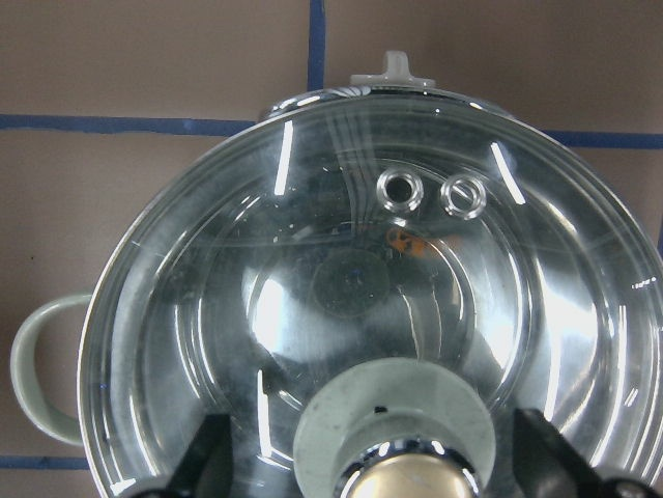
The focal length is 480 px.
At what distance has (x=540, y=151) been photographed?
17.8 cm

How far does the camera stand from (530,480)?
130 mm

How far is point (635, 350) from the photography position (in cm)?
19.2

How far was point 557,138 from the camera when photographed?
1.010 feet

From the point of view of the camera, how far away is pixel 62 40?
290 millimetres

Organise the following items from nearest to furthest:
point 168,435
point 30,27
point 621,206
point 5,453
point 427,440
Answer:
point 427,440 → point 621,206 → point 168,435 → point 30,27 → point 5,453

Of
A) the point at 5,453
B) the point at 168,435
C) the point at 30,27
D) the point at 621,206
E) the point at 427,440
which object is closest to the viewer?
the point at 427,440

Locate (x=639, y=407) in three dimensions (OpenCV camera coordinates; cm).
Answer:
(12.4, 6.3, 19.4)

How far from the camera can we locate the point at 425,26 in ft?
0.960

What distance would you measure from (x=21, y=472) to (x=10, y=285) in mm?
141

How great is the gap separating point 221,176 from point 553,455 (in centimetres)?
13.9

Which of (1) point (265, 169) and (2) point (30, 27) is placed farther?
(2) point (30, 27)

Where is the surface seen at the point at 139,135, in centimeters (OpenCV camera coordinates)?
(-12.2, -7.2, 30.3)

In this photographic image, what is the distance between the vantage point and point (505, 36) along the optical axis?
0.295 m

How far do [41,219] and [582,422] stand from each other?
0.329 metres

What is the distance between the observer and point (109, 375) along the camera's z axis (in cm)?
18.7

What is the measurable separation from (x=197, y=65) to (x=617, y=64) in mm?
262

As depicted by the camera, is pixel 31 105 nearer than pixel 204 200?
No

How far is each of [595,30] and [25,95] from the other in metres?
0.355

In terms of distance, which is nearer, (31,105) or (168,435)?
(168,435)

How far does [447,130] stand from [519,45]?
0.157 meters

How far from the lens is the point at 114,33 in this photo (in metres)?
0.290

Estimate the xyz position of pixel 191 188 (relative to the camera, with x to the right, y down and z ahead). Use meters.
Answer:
(-0.052, -0.023, 0.178)
